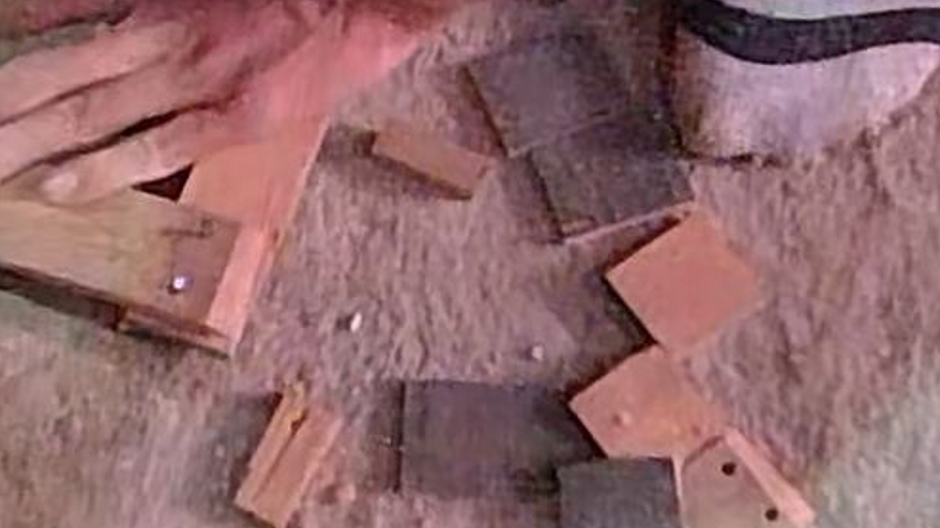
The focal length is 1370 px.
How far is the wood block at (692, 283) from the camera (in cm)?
43.9
